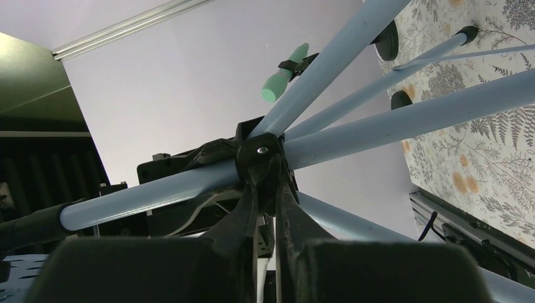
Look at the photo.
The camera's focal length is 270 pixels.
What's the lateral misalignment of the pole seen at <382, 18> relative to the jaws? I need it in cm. My estimate is 4.7 centimeters to the right.
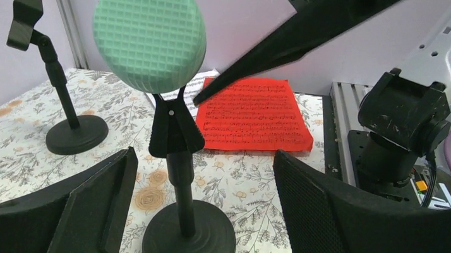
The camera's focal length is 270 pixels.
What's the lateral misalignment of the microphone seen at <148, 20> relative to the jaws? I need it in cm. My estimate is 1.7 centimeters to the left.
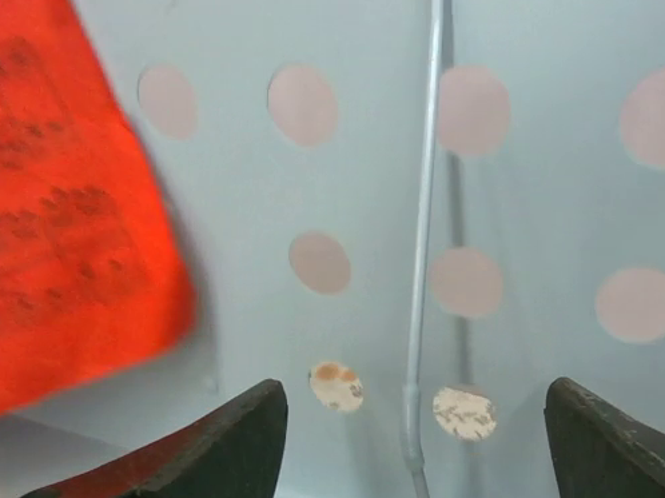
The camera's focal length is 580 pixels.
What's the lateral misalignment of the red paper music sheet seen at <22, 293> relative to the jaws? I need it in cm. My estimate is 12.2 centimeters to the left.
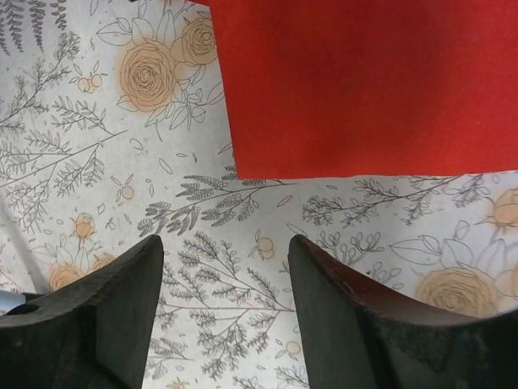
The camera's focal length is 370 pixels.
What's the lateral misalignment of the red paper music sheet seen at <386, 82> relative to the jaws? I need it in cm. My estimate is 8.0 centimeters to the right.
